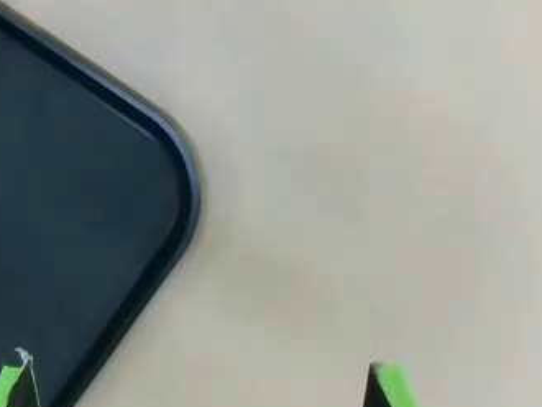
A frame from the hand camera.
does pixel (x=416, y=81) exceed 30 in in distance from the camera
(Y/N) N
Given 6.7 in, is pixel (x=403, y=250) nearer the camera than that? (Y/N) N
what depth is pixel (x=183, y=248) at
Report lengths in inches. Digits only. 13.1
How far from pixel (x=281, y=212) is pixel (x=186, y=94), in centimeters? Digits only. 8.6
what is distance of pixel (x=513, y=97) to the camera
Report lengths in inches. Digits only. 12.8
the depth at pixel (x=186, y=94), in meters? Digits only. 0.330
